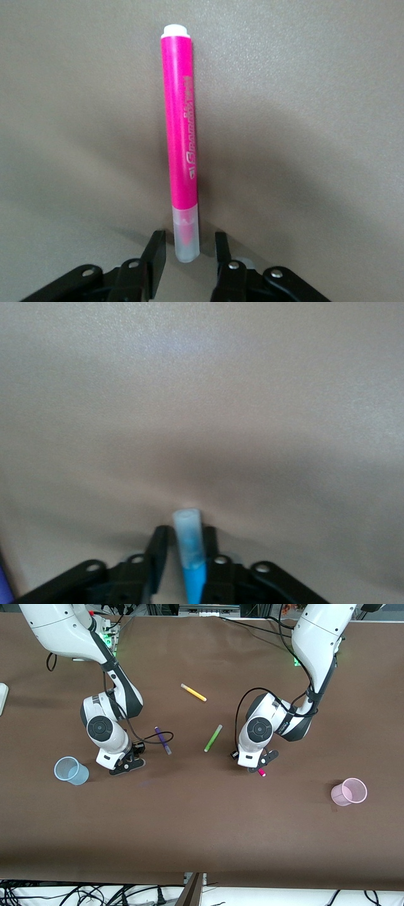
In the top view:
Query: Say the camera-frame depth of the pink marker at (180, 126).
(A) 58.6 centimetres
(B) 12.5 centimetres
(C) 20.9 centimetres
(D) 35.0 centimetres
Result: (B)
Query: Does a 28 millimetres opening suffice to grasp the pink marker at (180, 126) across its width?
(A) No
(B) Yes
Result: (B)
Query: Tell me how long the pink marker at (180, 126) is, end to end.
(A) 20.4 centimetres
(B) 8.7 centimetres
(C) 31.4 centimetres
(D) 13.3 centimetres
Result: (D)
